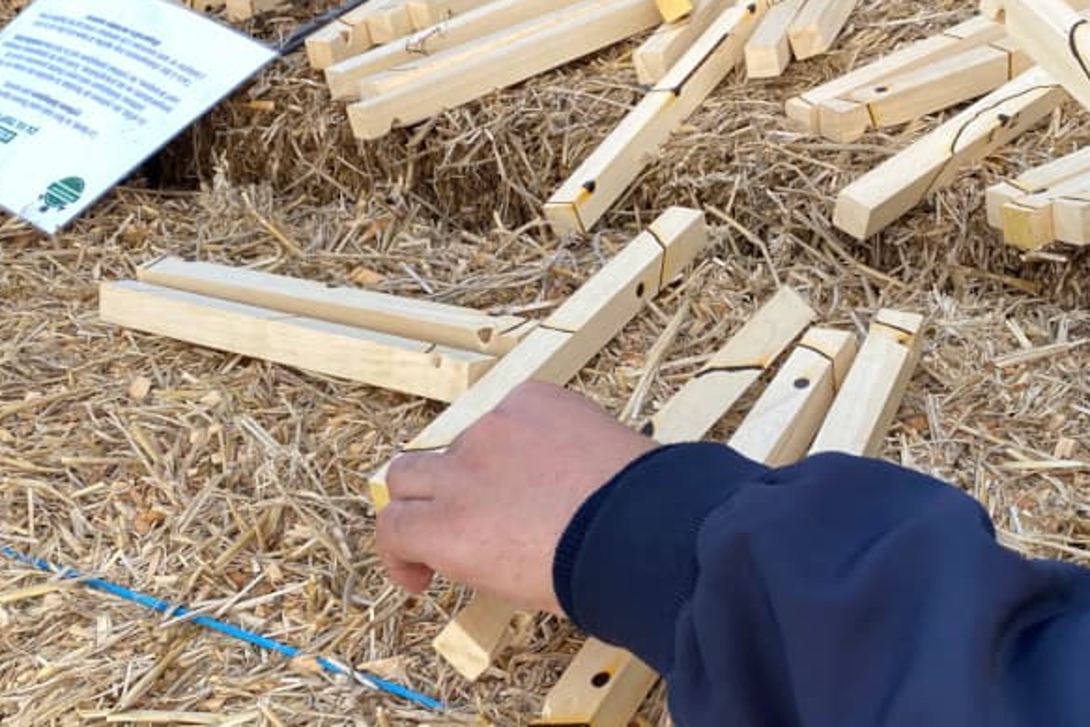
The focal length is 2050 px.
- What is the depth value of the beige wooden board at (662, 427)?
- The depth is 107.8 centimetres.
